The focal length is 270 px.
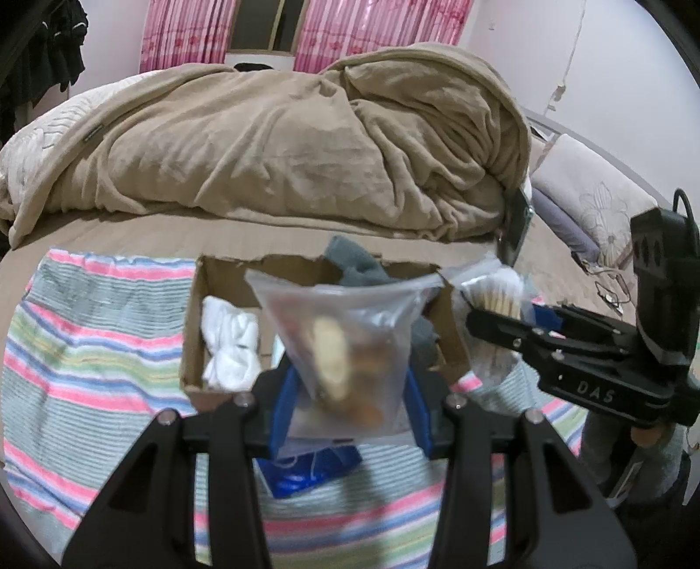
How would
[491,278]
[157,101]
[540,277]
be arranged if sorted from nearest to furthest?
[491,278], [157,101], [540,277]

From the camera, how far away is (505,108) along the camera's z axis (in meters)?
0.383

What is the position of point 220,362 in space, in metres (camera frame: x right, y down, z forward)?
(-0.096, 0.059, 0.180)

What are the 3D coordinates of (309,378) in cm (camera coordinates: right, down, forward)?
(-1.6, 4.0, 10.7)

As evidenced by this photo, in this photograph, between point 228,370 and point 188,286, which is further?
point 188,286

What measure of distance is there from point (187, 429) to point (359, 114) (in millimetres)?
535

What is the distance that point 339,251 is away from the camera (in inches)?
9.70

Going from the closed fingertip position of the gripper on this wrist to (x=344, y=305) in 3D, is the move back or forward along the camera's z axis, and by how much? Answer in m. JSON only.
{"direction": "back", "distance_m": 0.020}

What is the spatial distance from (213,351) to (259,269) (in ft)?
0.283

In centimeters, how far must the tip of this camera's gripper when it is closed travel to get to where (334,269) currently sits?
13.4

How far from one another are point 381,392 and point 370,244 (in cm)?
36.9

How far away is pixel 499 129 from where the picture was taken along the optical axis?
15.71 inches

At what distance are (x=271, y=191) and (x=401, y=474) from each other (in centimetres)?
40.9

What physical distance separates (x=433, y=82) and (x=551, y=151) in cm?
125.9

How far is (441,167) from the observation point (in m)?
0.438

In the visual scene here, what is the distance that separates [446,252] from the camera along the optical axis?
51.3cm

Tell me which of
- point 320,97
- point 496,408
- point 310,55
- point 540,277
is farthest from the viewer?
point 310,55

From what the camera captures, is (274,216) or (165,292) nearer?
(165,292)

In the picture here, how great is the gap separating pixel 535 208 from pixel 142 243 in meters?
1.474

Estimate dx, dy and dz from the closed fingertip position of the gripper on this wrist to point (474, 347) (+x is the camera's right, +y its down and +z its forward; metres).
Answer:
(0.086, 0.009, 0.034)

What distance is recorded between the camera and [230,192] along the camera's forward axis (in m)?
0.377

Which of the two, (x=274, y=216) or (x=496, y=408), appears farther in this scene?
(x=274, y=216)

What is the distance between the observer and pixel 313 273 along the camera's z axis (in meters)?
0.258

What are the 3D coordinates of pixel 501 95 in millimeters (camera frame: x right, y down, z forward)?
(289, -355, 352)

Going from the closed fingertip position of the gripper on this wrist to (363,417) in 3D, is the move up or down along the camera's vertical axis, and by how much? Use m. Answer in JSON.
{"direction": "down", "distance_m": 0.024}

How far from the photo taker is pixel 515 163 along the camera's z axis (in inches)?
18.94

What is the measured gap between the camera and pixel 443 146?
432mm
